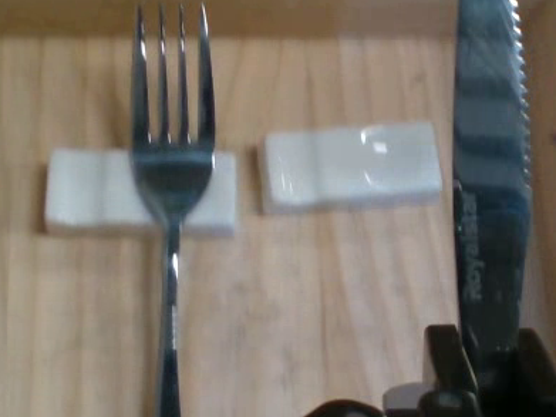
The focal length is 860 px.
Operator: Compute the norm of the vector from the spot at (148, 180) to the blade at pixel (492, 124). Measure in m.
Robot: ~0.199 m
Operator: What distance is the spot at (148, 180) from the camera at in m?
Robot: ~0.345 m
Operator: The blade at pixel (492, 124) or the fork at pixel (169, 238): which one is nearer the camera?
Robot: The blade
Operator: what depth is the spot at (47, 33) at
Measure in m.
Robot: ~0.378 m
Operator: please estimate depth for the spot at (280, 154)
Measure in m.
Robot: ~0.358 m
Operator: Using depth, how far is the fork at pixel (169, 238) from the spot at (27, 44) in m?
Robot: ~0.111 m
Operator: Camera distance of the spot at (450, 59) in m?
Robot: ~0.395 m
